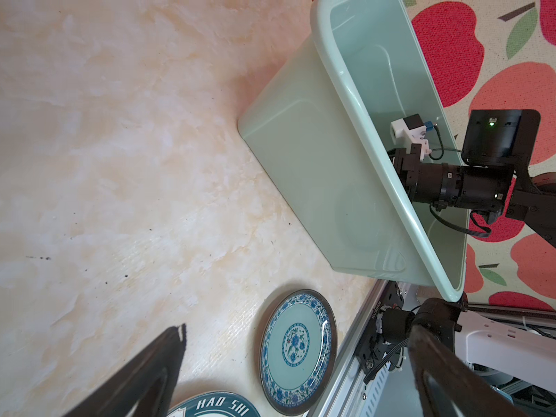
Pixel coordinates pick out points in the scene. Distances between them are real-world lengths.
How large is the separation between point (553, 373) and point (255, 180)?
46.6 cm

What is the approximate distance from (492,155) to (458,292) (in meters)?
0.16

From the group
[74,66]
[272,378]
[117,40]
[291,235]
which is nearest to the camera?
[74,66]

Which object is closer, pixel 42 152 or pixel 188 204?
pixel 42 152

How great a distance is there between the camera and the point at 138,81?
0.28 m

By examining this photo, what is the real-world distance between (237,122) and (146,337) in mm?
272

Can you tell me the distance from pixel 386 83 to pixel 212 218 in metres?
0.35

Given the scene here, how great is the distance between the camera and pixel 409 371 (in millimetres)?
525

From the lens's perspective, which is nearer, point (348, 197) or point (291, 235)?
point (348, 197)

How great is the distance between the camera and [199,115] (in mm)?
316

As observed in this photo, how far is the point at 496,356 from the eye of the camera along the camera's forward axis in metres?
0.32

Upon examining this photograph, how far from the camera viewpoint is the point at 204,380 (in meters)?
0.27

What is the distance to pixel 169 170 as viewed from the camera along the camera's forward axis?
0.28m

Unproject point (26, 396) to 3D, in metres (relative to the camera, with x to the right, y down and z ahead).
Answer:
(-0.193, 0.136, 0.198)

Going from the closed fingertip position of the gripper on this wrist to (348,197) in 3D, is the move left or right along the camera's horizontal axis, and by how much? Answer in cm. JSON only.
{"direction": "right", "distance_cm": 8.0}

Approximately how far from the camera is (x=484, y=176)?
0.26m

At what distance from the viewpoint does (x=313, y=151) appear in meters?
0.27

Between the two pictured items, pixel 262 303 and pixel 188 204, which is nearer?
pixel 188 204

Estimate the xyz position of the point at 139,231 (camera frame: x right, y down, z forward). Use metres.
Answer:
(-0.144, 0.022, 0.258)

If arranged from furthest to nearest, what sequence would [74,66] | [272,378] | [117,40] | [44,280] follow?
[272,378]
[117,40]
[74,66]
[44,280]

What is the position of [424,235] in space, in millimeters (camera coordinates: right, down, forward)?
(161, 28, 244)

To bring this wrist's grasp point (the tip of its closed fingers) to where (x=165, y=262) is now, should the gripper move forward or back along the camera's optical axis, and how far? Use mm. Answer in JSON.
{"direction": "forward", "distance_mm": 171}

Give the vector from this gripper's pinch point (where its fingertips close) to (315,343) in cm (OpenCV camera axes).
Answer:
(5.2, 15.1, 27.3)

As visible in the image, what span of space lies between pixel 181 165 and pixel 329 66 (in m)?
0.20

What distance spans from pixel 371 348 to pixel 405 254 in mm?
257

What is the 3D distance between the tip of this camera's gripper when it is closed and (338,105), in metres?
0.19

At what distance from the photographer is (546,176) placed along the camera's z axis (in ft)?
0.83
